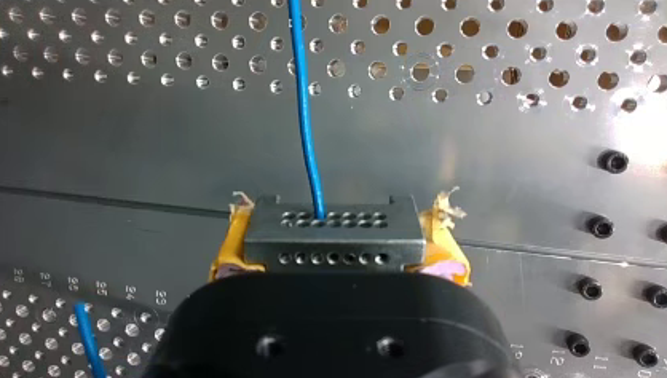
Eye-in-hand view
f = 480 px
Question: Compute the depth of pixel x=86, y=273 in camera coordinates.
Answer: approx. 11 inches

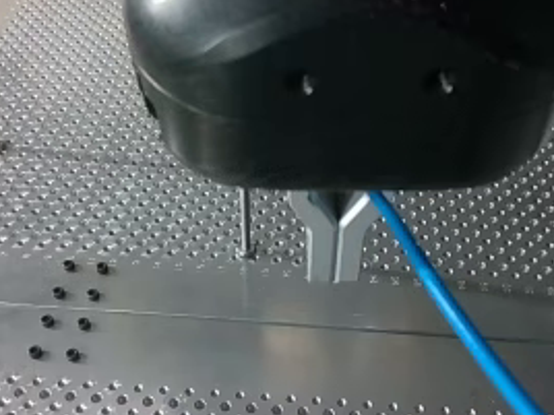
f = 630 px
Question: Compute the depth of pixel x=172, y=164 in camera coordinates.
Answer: approx. 26 inches

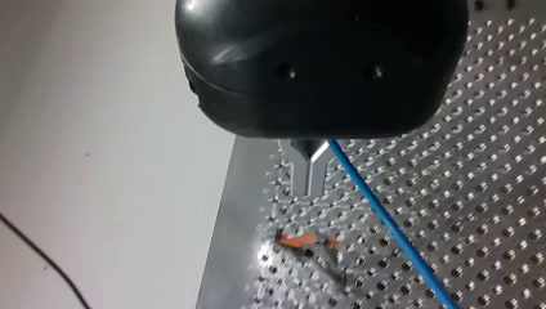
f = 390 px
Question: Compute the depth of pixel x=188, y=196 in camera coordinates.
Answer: approx. 17 inches

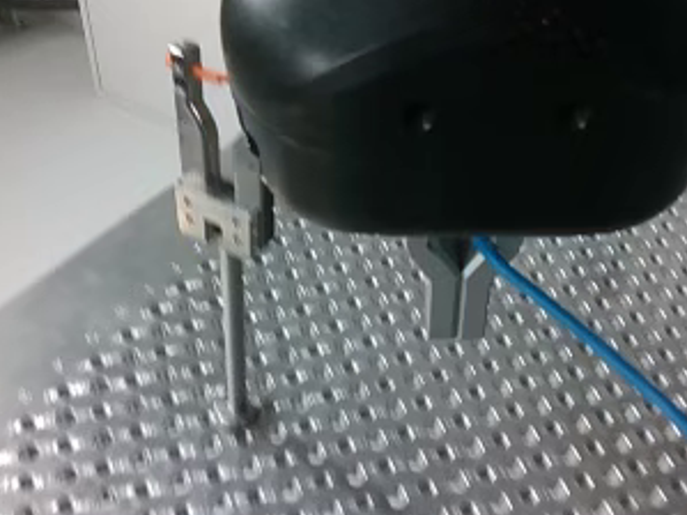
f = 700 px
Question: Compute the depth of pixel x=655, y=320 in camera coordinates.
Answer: approx. 15 inches

